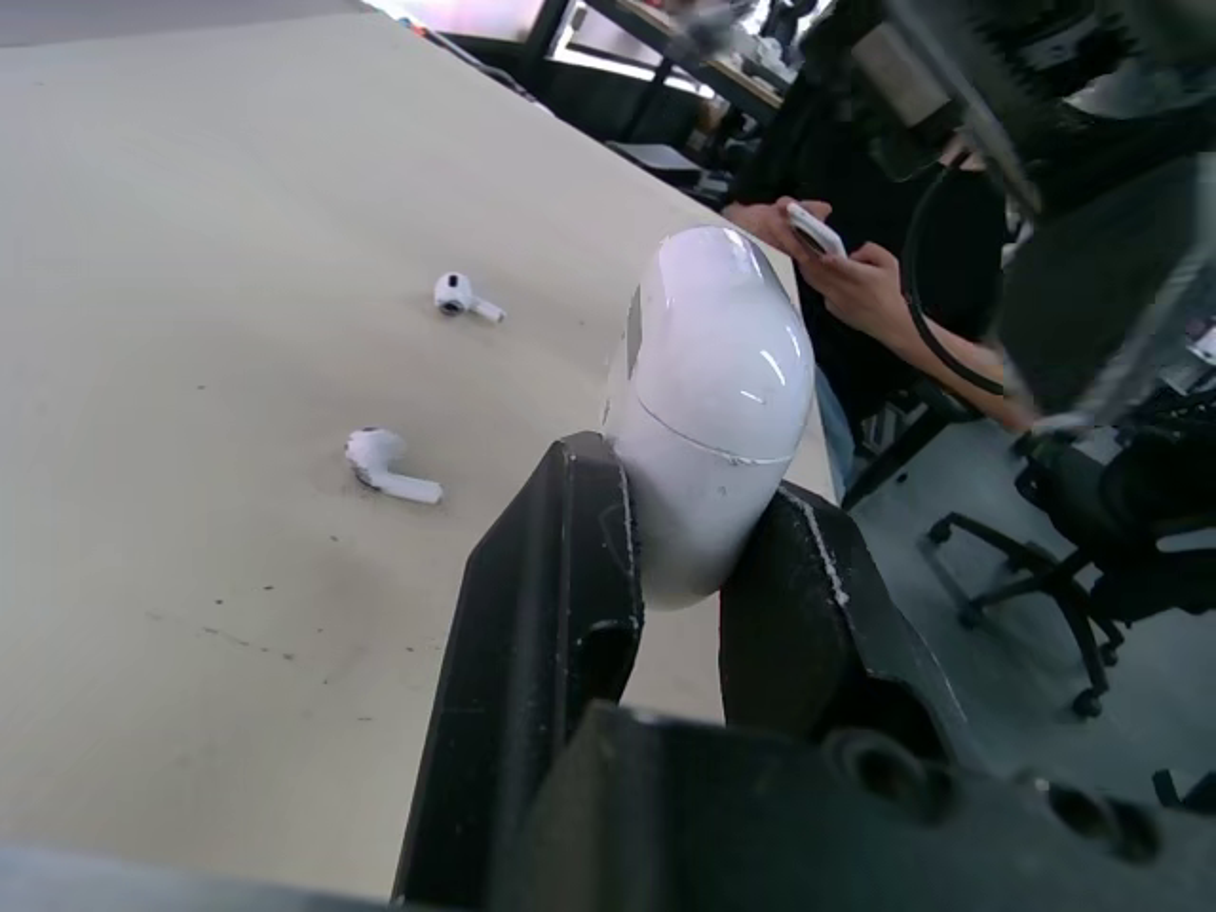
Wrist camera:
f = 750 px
Prompt: Is the earbud case at 707,407's width under 9 mm? Reply YES or NO.
Response: NO

Prompt: What distance is the earbud case at 707,407 from the camera at?
Response: 75 mm

Prompt: What's the real length of the earbud case at 707,407, longest dimension?
Response: 44 mm

